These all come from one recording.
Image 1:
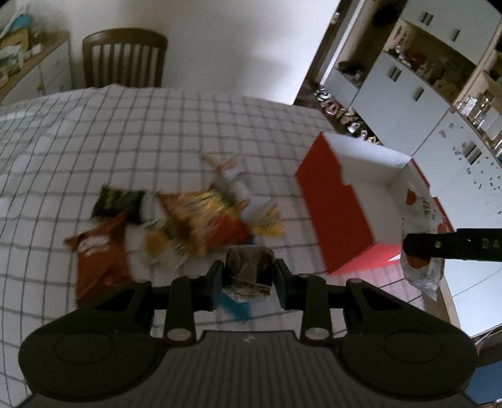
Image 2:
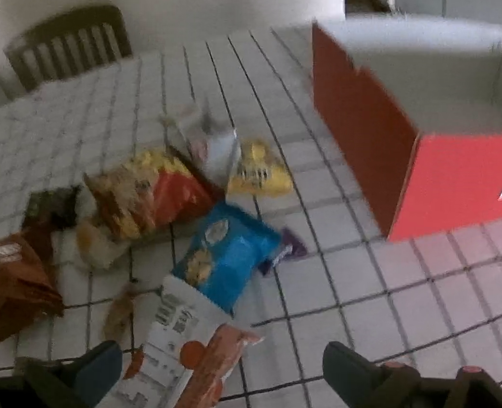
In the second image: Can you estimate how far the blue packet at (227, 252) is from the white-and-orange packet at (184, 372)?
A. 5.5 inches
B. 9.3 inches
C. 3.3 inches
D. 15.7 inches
C. 3.3 inches
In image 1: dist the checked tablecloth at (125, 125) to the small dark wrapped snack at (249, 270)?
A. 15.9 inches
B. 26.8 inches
A. 15.9 inches
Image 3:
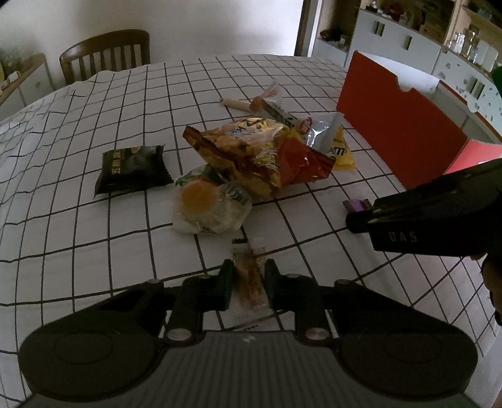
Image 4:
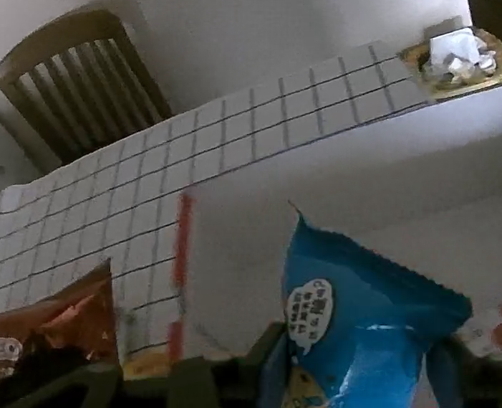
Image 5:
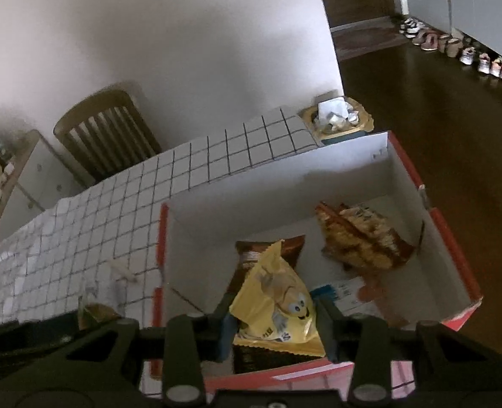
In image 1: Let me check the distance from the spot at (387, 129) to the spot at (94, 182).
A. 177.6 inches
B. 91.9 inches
B. 91.9 inches
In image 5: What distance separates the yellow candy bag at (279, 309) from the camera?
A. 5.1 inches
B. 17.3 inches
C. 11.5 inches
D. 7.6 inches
A. 5.1 inches
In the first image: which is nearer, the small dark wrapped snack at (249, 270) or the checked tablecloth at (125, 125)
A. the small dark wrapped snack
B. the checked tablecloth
A. the small dark wrapped snack
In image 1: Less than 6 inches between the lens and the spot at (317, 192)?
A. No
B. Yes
A. No
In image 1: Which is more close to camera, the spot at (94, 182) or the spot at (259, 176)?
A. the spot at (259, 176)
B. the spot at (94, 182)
B. the spot at (94, 182)
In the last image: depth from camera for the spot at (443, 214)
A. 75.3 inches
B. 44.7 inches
B. 44.7 inches
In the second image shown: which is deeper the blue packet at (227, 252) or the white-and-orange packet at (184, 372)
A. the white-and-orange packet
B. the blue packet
B. the blue packet
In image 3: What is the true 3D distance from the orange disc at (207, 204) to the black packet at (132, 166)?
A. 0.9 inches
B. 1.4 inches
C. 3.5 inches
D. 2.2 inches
C. 3.5 inches
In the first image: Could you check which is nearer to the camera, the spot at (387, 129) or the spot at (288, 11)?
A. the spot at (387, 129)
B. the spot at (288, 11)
B. the spot at (288, 11)
